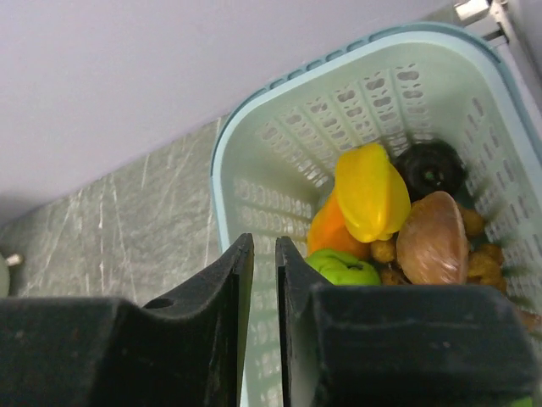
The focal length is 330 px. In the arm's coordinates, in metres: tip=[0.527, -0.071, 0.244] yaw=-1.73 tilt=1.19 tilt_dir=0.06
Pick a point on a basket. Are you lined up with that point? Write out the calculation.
Basket: at (405, 85)
Going straight down, the gripper lands at: (351, 259)
Gap right in the image ≈ 0.055 m
Gap up in the image ≈ 0.120 m
Image right, in the arm's axes = (cos(yaw), sin(yaw)) = (cos(-1.73), sin(-1.73)) = (-0.159, -0.987)
Image up, in the arm's axes = (-sin(yaw), cos(yaw)) = (0.987, -0.159)
Move = gap right × image right + gap up × image up = 0.055 × (-0.159, -0.987) + 0.120 × (0.987, -0.159) = (0.110, -0.073) m
Goal = tip + move = (0.527, -0.071) + (0.110, -0.073) = (0.637, -0.144) m
Length of the move = √(0.110² + (-0.073)²) = 0.132 m
Lined up (within 0.02 m)? 0.132 ≥ 0.02, so no
